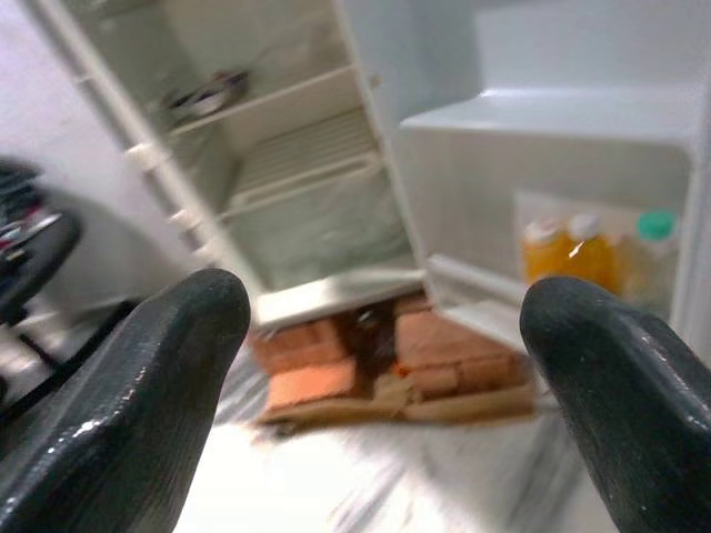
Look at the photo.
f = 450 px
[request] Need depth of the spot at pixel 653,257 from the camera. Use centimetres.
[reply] Approximately 44.8 cm.
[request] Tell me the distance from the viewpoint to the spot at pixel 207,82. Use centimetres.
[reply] The camera is 86.2 cm from the spot at pixel 207,82.
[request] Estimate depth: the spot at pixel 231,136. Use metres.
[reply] Roughly 1.001 m from the viewpoint.
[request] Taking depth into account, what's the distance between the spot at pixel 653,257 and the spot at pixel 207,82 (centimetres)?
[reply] roughly 80.0 cm
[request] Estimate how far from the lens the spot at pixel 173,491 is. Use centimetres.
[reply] It's roughly 7.0 cm from the lens.
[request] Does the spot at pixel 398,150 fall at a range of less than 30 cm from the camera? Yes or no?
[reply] No
